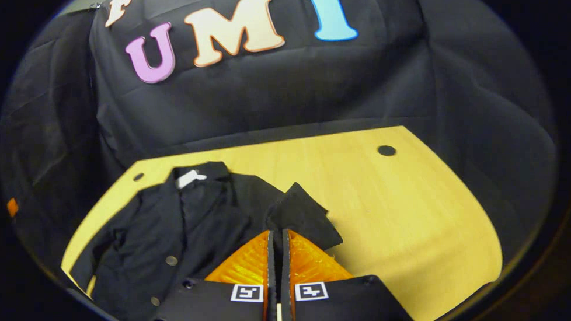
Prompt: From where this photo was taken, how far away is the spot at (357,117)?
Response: About 80.7 centimeters

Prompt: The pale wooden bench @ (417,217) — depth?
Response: About 26.8 centimeters

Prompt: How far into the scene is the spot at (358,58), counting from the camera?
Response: About 66.2 centimeters

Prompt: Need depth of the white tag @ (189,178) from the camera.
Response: About 48.6 centimeters

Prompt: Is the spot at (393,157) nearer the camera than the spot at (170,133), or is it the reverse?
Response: The spot at (393,157)

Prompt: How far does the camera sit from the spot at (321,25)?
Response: About 59.1 centimeters

